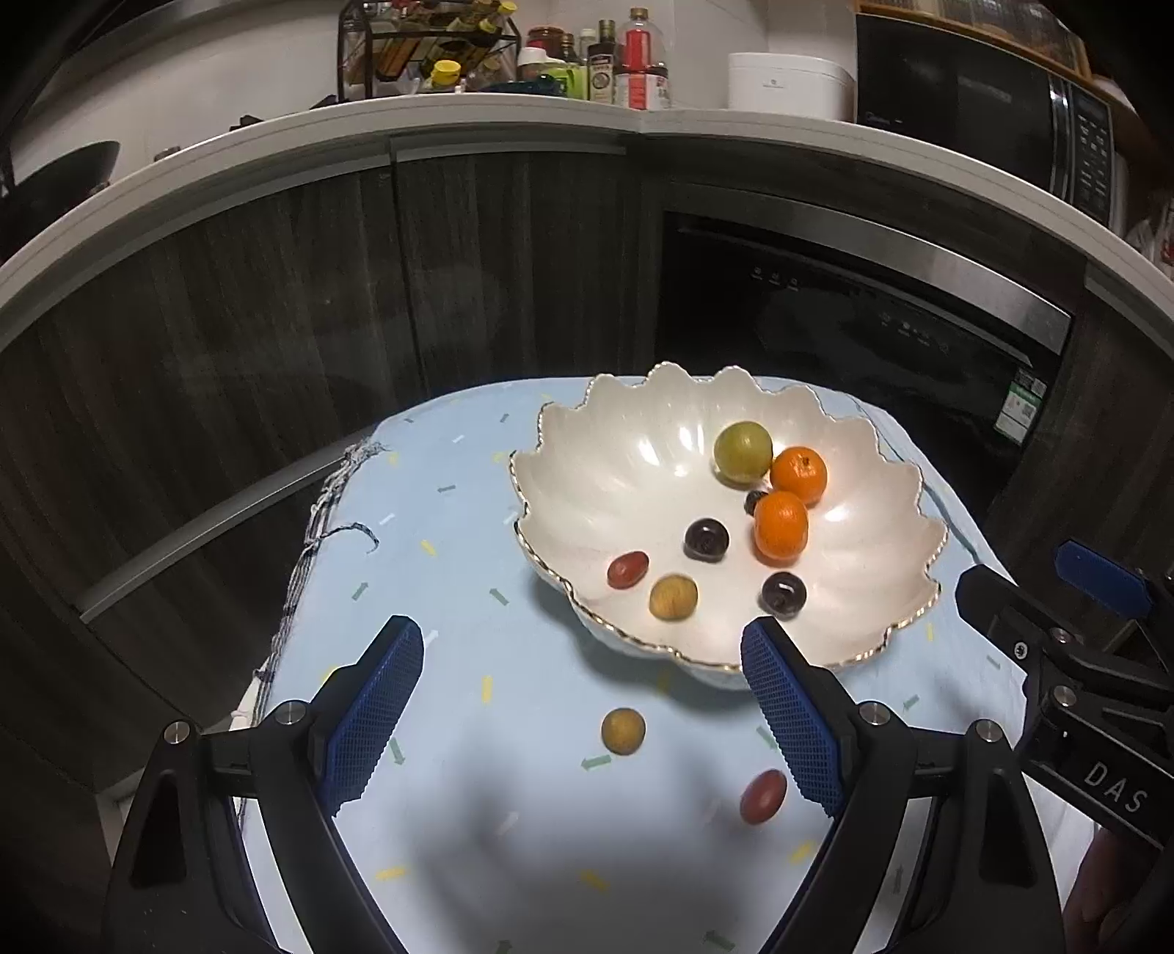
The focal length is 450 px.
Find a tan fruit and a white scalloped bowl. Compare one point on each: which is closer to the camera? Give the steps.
Tan fruit: pixel (673, 596), depth ≈ 24.5 cm
White scalloped bowl: pixel (632, 470), depth ≈ 35.4 cm
Compare the depths: 24.5 < 35.4
Closer to the camera: tan fruit
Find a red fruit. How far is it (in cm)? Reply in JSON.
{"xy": [764, 797], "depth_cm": 16.5}
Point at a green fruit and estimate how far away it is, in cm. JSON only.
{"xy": [743, 450], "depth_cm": 32.3}
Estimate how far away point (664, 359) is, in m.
0.745
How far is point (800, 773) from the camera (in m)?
0.069
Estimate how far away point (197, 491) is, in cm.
37.7
